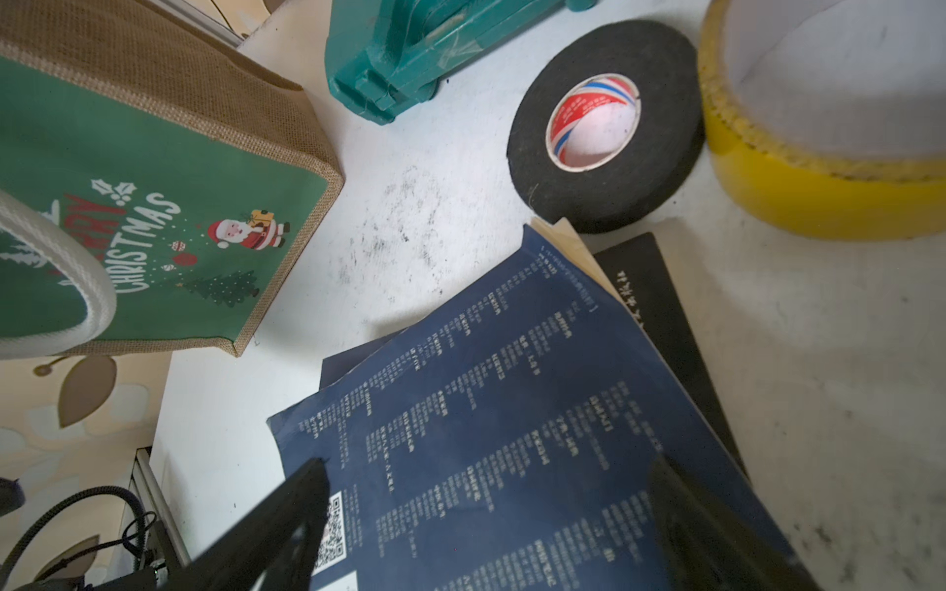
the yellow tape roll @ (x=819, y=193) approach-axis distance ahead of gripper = 1.2 inches.
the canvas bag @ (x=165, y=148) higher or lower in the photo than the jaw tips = Higher.
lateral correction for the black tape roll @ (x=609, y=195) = Right: 2.1 inches.
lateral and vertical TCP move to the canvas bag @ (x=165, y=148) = Left: 8.7 inches, up: 2.6 inches.
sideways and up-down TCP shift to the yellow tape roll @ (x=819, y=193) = Right: 3.6 inches, up: 2.7 inches.
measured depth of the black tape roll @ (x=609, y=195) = 5.6 inches.
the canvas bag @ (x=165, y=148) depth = 9.0 inches.
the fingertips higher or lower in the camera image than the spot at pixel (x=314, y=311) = Lower.
